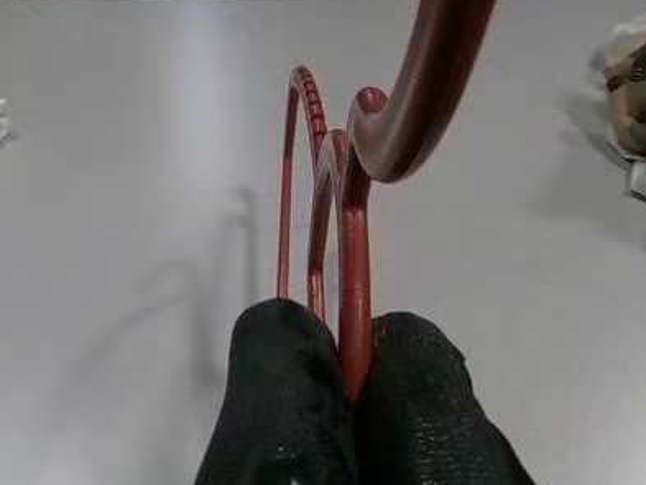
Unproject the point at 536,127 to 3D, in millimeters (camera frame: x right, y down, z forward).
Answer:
(137, -73, 438)

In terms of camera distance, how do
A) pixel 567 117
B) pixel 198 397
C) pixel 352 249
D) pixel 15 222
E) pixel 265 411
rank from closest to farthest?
pixel 265 411
pixel 352 249
pixel 198 397
pixel 15 222
pixel 567 117

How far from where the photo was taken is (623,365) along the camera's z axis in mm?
246

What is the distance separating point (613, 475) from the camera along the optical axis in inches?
7.98

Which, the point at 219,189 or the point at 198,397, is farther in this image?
the point at 219,189

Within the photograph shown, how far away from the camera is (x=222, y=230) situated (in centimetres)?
31.5

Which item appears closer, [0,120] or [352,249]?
[352,249]

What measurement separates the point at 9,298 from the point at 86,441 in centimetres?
9.0

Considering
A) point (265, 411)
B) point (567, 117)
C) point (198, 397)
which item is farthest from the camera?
point (567, 117)

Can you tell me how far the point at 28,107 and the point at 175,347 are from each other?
0.273 meters

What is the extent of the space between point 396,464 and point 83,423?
173 millimetres

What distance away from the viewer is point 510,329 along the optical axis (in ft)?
0.854

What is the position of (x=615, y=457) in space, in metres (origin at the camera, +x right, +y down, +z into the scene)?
(0.092, 0.068, 0.208)

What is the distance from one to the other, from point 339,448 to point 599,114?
1.469 feet

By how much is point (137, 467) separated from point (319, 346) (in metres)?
0.143

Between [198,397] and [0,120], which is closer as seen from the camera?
[198,397]

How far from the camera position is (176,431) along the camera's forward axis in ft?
0.689

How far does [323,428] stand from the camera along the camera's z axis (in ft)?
0.213

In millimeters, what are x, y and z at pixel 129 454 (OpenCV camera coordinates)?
(-61, 66, 201)

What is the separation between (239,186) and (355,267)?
0.270 meters

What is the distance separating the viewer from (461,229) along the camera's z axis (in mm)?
324

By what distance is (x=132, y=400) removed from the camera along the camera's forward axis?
220 millimetres

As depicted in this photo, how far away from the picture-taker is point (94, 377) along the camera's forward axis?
229 mm
